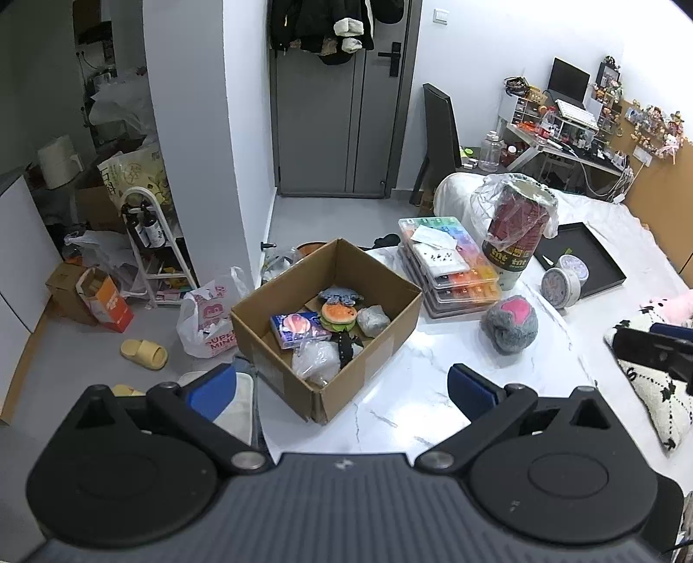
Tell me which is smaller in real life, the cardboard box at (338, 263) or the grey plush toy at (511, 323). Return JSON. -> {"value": "grey plush toy"}
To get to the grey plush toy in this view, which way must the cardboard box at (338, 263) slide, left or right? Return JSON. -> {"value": "right"}
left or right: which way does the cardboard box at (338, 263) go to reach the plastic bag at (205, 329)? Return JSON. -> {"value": "left"}
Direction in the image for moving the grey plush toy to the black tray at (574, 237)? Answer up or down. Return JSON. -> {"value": "up"}
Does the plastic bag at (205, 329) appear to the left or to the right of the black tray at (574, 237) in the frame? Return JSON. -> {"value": "left"}
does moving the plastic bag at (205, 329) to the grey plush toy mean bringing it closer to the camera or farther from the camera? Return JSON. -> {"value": "closer"}
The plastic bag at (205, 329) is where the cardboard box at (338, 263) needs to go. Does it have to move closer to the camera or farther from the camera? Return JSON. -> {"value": "farther"}
